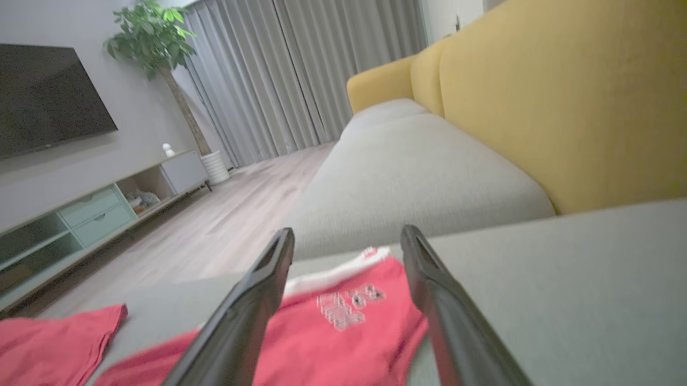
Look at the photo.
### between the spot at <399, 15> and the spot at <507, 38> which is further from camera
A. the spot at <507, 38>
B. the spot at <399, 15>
B

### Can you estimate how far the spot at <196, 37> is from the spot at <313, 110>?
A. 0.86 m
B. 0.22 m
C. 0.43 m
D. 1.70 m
D

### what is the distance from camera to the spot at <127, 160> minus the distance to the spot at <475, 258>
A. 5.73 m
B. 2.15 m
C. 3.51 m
B

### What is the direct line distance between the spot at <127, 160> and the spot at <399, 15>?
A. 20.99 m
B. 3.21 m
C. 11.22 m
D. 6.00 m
B

